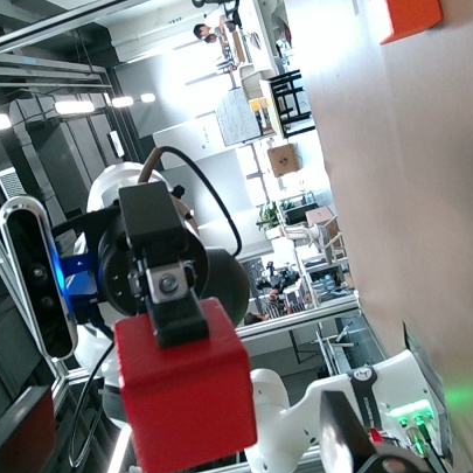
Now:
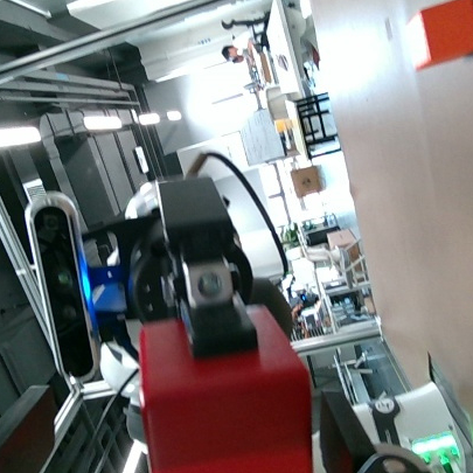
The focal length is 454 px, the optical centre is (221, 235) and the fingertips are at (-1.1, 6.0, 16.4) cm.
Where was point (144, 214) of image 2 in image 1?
[109, 206]
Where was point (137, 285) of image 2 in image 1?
[106, 273]
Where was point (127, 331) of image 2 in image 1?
[100, 313]
